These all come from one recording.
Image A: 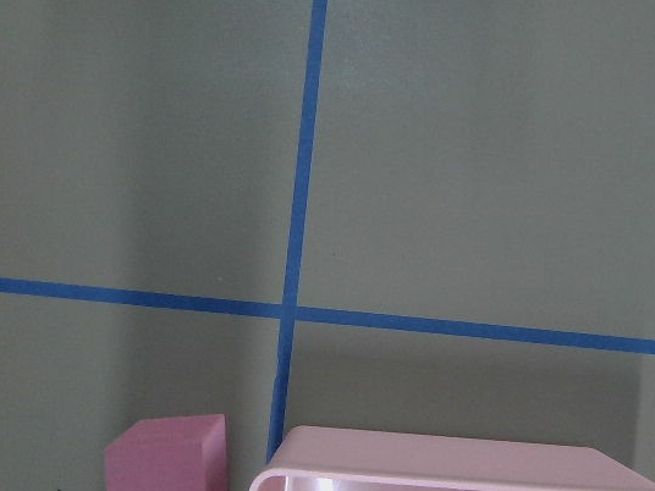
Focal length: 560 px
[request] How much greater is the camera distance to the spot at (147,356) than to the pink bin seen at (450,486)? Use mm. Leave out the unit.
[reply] 109
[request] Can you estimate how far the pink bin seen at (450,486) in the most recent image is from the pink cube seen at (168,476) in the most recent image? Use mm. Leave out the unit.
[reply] 168
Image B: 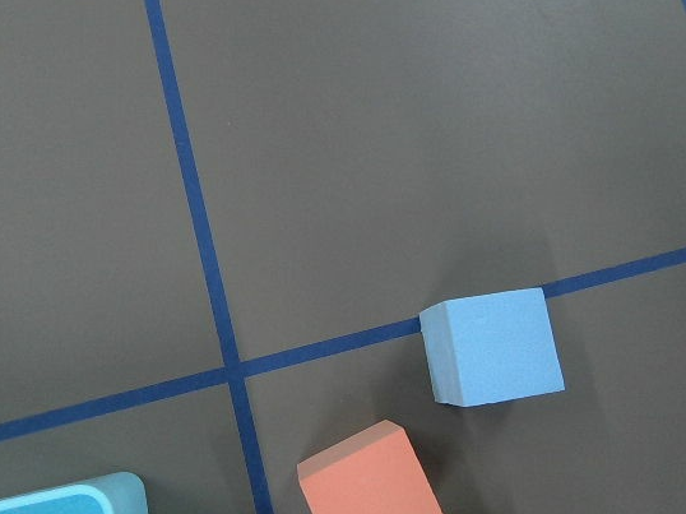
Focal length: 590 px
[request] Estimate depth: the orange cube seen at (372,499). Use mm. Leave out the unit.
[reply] 314
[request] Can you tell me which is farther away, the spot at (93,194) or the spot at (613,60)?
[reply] spot at (613,60)
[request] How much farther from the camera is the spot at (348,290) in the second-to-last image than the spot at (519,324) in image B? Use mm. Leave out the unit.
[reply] 62
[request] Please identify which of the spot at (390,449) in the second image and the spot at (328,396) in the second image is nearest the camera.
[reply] spot at (390,449) in the second image
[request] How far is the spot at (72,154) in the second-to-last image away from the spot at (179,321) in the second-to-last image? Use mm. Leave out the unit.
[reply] 139
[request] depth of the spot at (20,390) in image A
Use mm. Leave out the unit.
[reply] 406
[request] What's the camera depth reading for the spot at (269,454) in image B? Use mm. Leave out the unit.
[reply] 367
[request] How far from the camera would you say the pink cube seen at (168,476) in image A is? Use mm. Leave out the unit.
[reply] 341
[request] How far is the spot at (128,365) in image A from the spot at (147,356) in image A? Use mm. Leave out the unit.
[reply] 15
